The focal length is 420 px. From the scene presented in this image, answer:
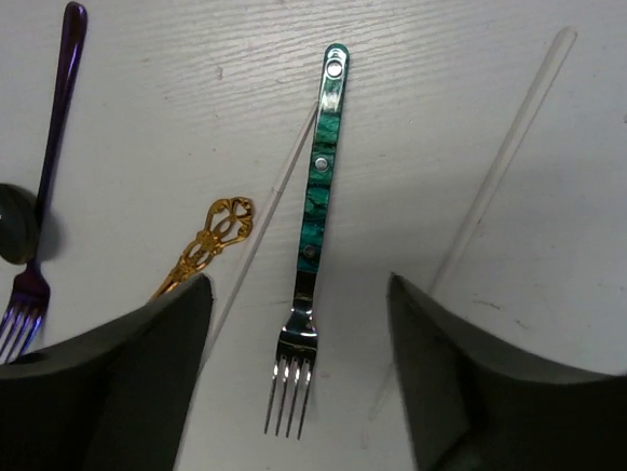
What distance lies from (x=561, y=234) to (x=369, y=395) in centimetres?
14.2

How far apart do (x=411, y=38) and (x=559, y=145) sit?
9.1 centimetres

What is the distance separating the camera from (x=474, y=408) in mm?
68

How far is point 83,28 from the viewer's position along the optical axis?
0.218 m

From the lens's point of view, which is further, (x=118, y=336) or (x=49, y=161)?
(x=49, y=161)

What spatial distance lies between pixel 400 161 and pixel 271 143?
6.9 cm

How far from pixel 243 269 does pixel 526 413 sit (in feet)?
0.660

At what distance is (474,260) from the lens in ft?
0.745

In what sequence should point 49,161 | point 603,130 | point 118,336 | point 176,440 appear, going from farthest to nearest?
point 49,161, point 603,130, point 176,440, point 118,336

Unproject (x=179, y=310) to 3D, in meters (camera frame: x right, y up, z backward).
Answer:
(-0.036, -0.020, -0.114)

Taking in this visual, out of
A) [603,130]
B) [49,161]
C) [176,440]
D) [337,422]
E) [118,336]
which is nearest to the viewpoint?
[118,336]

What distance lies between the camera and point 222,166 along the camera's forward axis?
23.0 cm

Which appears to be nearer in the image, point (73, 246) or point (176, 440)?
point (176, 440)

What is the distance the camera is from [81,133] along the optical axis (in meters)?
0.234

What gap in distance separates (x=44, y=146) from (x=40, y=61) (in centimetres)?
4.5

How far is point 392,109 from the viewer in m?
0.213

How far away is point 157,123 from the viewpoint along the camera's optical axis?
0.228 meters

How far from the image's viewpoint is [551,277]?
0.224m

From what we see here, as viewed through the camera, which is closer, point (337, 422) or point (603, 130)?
point (603, 130)

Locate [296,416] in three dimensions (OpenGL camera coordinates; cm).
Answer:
(-1.1, -11.4, -26.5)

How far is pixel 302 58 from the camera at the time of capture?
21.2cm

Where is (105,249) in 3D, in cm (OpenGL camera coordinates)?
(-12.4, -0.8, -25.1)

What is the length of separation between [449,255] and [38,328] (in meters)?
0.258
